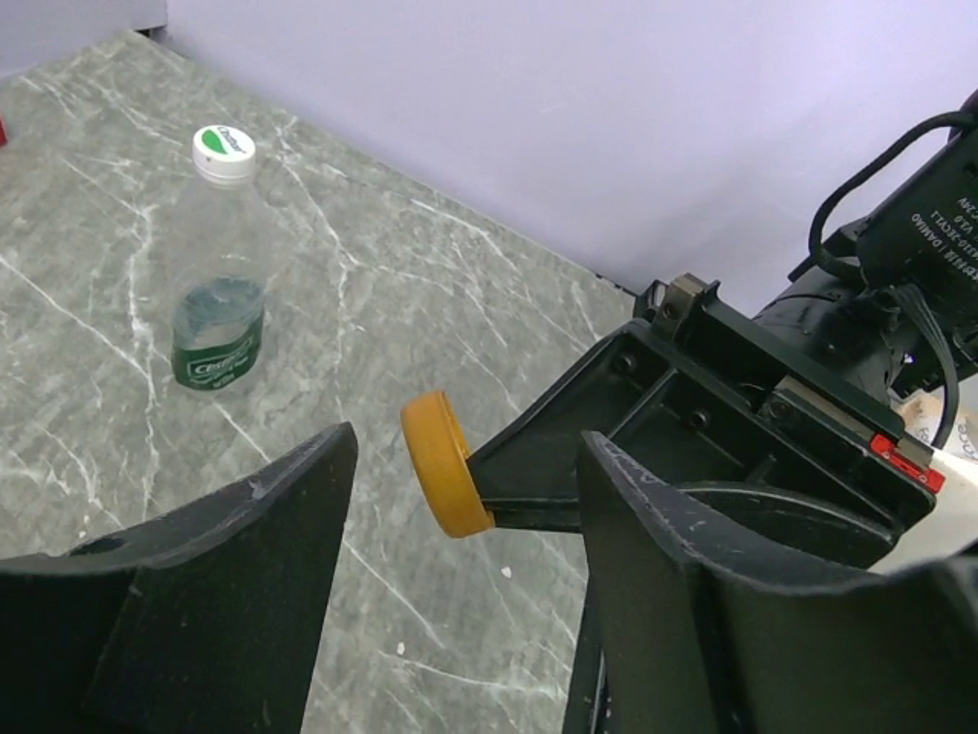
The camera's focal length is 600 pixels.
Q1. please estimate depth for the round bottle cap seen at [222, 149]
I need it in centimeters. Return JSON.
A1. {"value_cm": 31.9}

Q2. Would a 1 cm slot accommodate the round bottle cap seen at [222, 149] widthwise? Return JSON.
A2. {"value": false}

